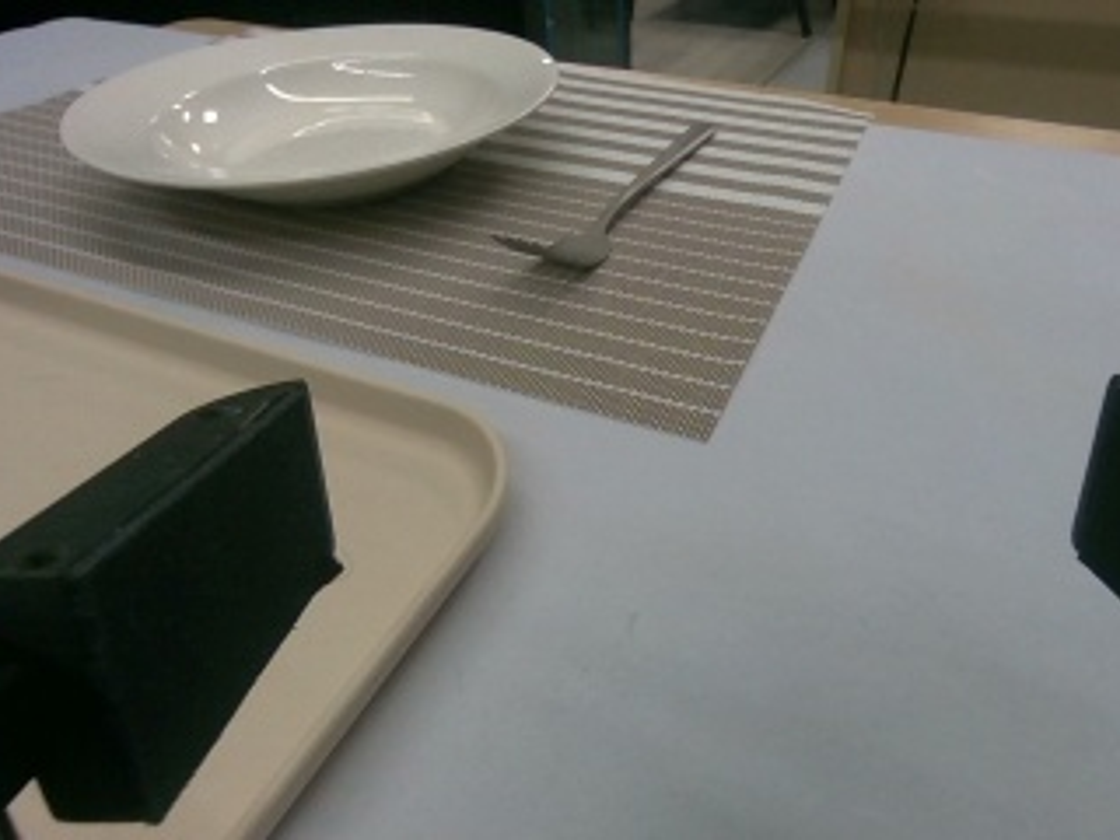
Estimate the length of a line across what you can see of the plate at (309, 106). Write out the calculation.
True size ≈ 19.9 cm
Edge pixels: (60, 135), (552, 97)
Size in the image = √((552 − 60)² + (135 − 97)²) = 493 px
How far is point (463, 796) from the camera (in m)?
0.145
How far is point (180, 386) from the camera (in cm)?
23.3
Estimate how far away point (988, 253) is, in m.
0.299
